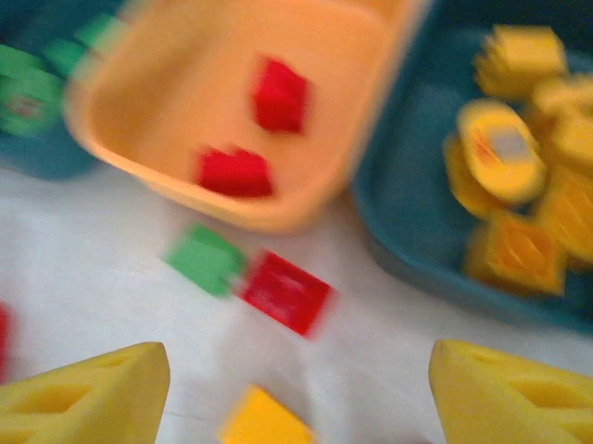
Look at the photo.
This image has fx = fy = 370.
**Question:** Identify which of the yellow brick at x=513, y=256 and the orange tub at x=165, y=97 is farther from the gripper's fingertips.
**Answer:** The orange tub.

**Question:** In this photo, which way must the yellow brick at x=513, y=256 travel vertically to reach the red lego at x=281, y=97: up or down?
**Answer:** Up.

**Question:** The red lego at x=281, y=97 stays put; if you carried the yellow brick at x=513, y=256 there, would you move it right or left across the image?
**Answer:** Left.

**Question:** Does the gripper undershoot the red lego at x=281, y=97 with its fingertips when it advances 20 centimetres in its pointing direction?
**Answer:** No.

